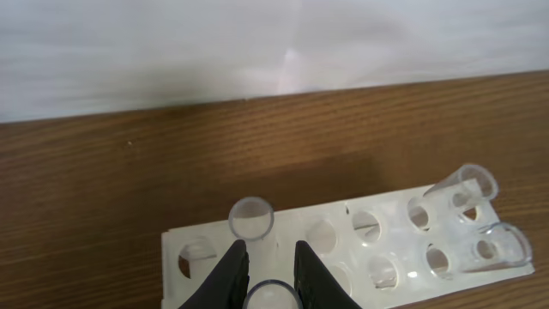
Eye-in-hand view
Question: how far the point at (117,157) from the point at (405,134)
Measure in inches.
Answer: The segment joining the point at (117,157) and the point at (405,134) has a length of 11.0 inches.

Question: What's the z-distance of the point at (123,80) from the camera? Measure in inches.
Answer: The range from the camera to the point at (123,80) is 9.3 inches.

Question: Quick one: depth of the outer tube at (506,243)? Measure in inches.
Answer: The outer tube at (506,243) has a depth from the camera of 5.0 inches.

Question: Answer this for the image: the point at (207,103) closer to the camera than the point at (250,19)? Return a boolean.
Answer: false

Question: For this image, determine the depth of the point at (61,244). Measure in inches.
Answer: In camera coordinates, the point at (61,244) has a depth of 8.2 inches.

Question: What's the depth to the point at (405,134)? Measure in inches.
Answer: From the viewpoint of this photo, the point at (405,134) is 11.3 inches away.

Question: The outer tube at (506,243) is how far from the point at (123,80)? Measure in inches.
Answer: The point at (123,80) and the outer tube at (506,243) sit about 11.0 inches from each other.

